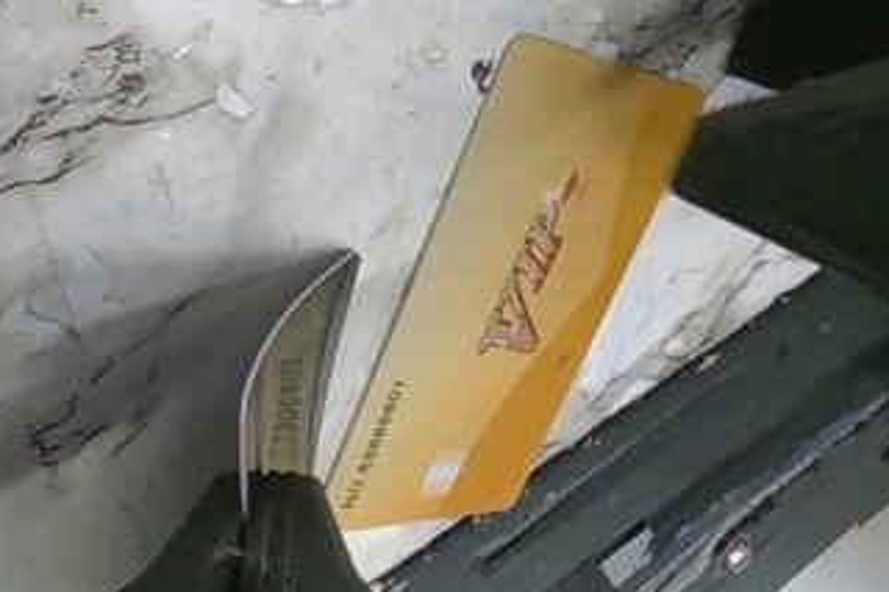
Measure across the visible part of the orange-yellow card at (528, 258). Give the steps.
Physical size ≈ 8.5 cm
Opposite edges: (420, 518), (610, 61)
Size in the image = √((610 − 420)² + (518 − 61)²) = 495 px
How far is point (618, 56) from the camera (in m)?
0.186
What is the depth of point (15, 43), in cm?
12.4
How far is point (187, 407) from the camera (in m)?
0.167
